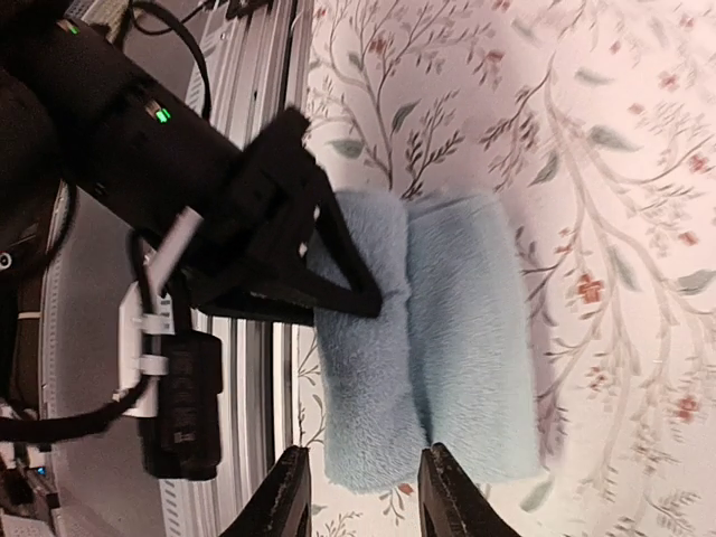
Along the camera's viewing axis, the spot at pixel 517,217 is 8 in out.
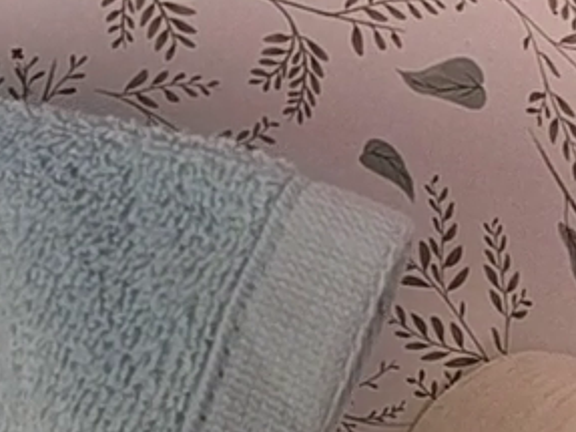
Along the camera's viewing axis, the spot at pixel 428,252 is 9 in out.
